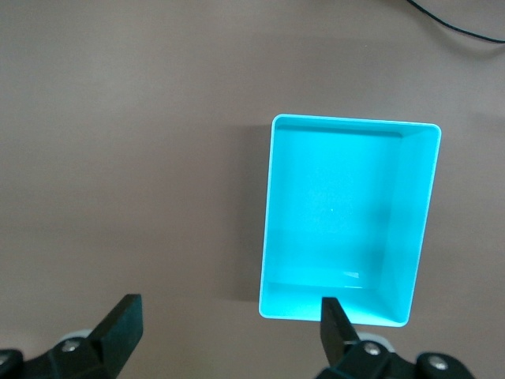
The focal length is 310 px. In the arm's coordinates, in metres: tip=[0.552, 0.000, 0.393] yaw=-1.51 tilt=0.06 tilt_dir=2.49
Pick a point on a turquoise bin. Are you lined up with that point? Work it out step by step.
Turquoise bin: at (351, 179)
Going straight down, the gripper lands at: (255, 188)
Error right in the picture ≈ 0.173 m
Error up in the picture ≈ 0.014 m
Picture right, in the arm's axes = (cos(yaw), sin(yaw)) = (cos(-1.51), sin(-1.51)) = (0.061, -0.998)
Picture up, in the arm's axes = (-sin(yaw), cos(yaw)) = (0.998, 0.061)
Move = error right * picture right + error up * picture up = 0.173 * (0.061, -0.998) + 0.014 * (0.998, 0.061) = (0.025, -0.172) m
Goal = tip + move = (0.552, 0.000) + (0.025, -0.172) = (0.577, -0.172) m
Distance to move = sqrt(0.025^2 + (-0.172)^2) = 0.174 m
Lined up (within 0.02 m)? 0.174 >= 0.02, so no
